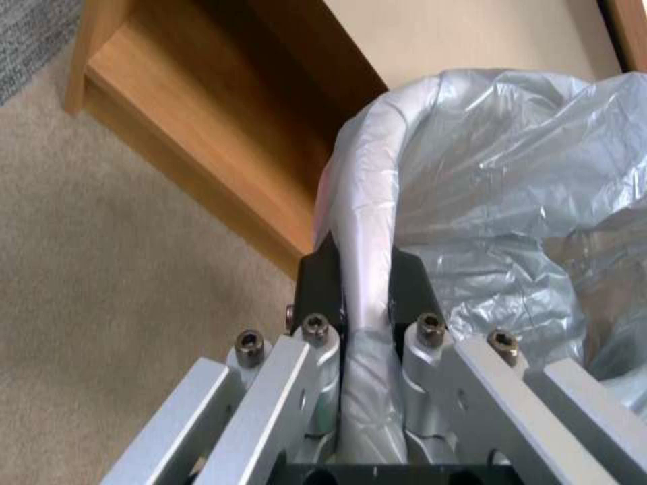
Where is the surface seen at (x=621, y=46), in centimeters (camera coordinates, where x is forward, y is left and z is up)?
(24.3, -22.2, 10.9)

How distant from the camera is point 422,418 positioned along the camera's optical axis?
3.63 inches

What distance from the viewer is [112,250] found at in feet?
1.176

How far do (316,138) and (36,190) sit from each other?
38.3 centimetres

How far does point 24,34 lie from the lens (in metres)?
0.367

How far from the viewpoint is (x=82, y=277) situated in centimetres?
33.2

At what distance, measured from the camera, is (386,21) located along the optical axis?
0.262 m

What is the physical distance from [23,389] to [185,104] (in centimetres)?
26.6

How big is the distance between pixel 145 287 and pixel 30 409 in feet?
0.410

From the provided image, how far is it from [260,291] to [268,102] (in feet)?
0.724

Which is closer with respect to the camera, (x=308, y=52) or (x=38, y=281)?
(x=38, y=281)

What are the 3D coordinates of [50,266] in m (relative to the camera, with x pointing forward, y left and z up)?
(0.317, 0.265, -0.018)

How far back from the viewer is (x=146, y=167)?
0.415m

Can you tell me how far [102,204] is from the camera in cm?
36.6

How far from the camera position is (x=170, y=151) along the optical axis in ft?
1.319

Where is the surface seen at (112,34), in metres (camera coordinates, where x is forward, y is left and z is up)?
(0.359, 0.232, 0.172)

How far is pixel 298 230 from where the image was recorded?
47.2 centimetres

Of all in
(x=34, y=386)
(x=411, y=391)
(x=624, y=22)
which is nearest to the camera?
(x=411, y=391)

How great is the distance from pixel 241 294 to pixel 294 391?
1.292 feet

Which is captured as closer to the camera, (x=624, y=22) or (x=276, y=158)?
(x=624, y=22)

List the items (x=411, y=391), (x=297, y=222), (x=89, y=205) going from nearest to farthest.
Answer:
(x=411, y=391) → (x=89, y=205) → (x=297, y=222)

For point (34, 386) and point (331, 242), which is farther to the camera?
point (34, 386)

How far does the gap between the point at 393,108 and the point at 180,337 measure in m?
0.340
